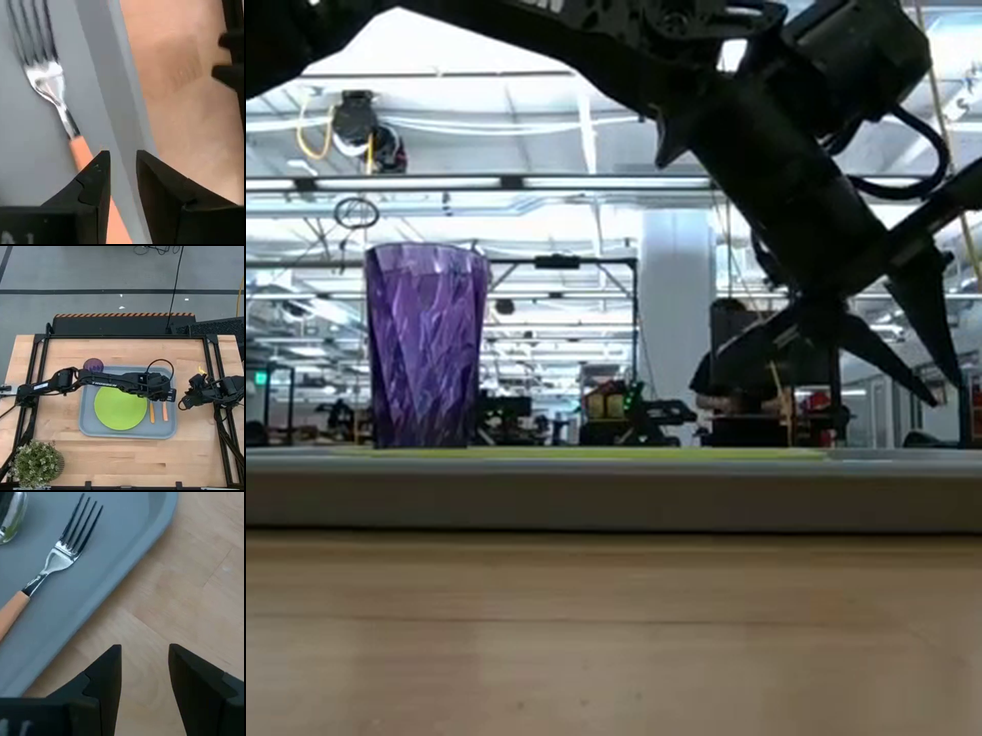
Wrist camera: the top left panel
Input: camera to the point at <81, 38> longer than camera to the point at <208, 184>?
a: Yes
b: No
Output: b: No
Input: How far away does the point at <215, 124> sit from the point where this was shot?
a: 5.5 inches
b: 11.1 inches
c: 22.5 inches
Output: b: 11.1 inches
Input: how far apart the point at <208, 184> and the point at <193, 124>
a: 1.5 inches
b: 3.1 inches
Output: b: 3.1 inches
